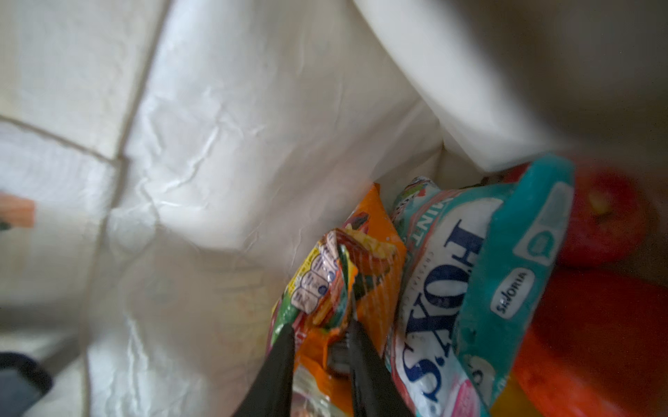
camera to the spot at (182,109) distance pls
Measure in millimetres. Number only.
66
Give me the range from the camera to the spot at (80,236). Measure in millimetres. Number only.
74
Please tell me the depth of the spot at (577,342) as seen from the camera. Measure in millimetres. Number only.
98
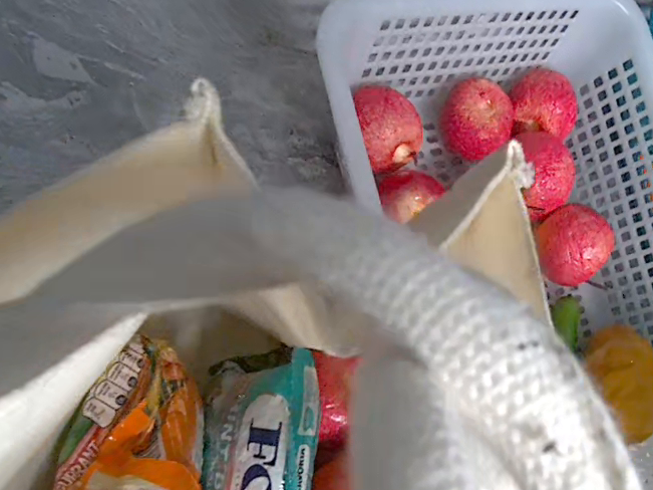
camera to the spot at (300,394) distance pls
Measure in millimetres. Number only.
292
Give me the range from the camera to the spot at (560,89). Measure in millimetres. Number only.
507
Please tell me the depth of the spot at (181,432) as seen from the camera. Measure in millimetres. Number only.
296
